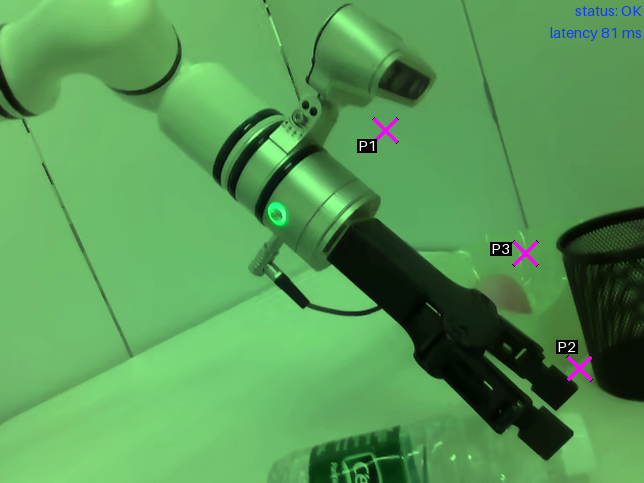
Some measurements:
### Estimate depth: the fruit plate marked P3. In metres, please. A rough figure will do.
0.63

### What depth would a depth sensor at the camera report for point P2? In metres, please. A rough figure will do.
0.46

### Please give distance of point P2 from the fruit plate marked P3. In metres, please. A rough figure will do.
0.19

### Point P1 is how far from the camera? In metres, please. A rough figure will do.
0.87

